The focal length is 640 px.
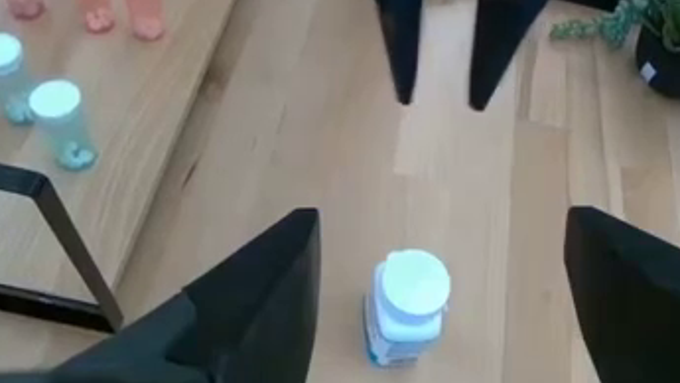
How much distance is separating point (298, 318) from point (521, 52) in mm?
529

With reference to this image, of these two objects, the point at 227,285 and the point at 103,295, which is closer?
the point at 227,285

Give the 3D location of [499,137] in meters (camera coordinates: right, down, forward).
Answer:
(0.134, -0.046, 0.521)

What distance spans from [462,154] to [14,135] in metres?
0.319

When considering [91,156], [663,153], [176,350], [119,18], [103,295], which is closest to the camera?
[176,350]

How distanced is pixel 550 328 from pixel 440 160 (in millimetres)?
150

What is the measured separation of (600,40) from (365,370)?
39.5 cm

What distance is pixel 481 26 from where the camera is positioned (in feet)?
0.928

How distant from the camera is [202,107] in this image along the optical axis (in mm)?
499

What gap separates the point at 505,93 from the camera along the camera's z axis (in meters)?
0.545

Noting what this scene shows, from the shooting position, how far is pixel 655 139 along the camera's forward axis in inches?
21.24

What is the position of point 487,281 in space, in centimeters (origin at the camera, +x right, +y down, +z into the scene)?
(10.7, 6.3, 45.4)

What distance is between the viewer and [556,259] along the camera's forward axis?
1.538 feet

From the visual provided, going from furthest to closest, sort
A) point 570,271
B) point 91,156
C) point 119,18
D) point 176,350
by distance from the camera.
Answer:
point 119,18 → point 91,156 → point 570,271 → point 176,350

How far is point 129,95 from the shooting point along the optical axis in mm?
443

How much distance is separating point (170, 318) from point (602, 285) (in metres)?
0.060

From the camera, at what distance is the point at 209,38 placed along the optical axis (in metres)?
0.478

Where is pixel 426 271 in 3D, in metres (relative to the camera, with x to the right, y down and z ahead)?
(0.050, 0.044, 0.361)

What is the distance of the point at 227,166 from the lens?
475 millimetres

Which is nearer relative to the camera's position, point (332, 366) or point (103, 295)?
point (103, 295)

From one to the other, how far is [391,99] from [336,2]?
118mm

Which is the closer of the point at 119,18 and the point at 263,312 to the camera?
the point at 263,312

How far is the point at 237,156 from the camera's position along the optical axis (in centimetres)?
48.1
